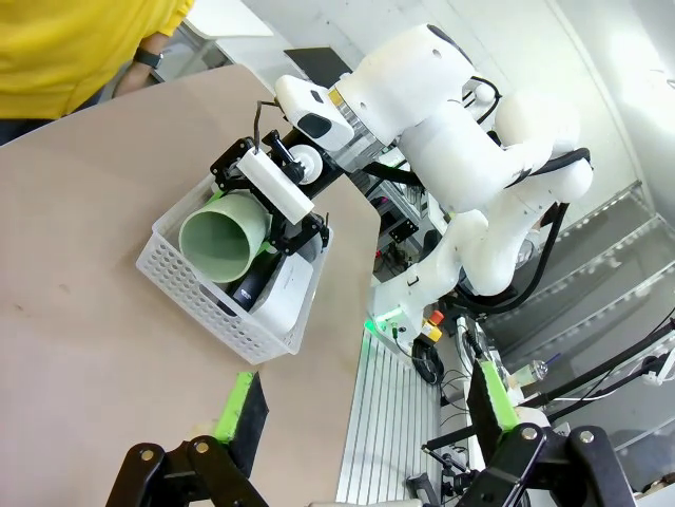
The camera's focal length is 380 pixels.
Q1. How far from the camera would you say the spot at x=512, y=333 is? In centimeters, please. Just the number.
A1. 270.5

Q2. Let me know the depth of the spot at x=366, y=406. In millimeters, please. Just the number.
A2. 812

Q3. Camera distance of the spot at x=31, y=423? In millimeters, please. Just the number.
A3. 224

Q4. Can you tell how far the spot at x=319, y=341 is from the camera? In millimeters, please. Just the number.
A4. 591

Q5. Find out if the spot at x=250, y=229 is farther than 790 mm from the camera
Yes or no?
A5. No

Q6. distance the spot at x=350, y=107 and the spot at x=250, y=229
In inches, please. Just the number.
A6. 6.4

